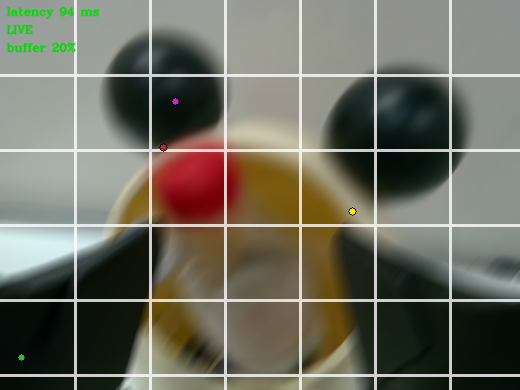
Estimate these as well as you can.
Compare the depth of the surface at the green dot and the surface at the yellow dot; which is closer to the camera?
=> the surface at the green dot
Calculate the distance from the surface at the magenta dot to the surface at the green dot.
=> 11.9 centimetres
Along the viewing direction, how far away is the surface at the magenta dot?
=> 15.4 centimetres
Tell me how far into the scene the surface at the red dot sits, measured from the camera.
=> 16.5 centimetres
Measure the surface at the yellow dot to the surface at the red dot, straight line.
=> 10.3 centimetres
